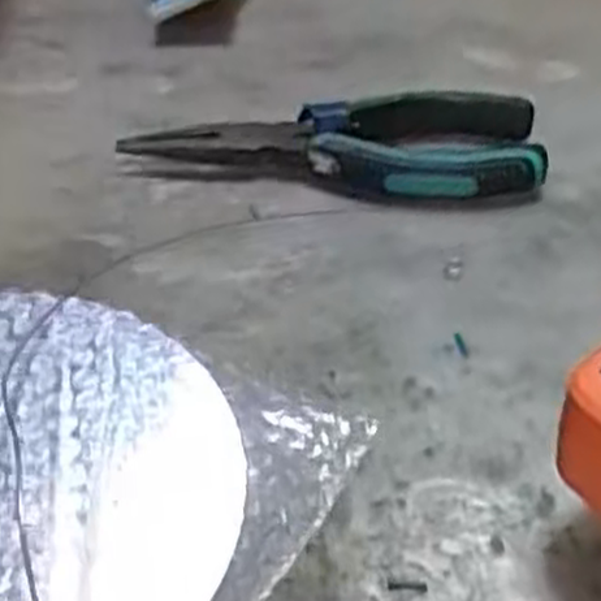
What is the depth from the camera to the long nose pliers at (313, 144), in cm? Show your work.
Edges: (115, 144), (544, 147)
True size across the line of sight ≈ 16.7 cm
Size in pixels = √((544 − 115)² + (147 − 144)²) = 429 px
Focal length ≈ 1020 px
Depth = focal length × true size ÷ size in pixels = 1020 × 16.7 ÷ 429 = 39.7 cm
